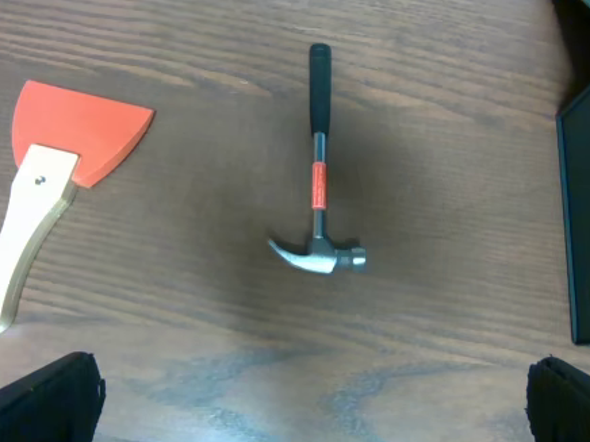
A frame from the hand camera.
(1) Where in the image do you see a scraper, and how far from the camera (in inches)?
Solution: (x=43, y=184), 11.8 inches
(2) What depth does the camera see the spot at (x=77, y=279) at in inches?
Solution: about 11.7 inches
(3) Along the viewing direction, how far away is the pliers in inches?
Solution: I can't see the pliers here.
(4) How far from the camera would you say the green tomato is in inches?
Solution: I don't see the green tomato anywhere in the frame.
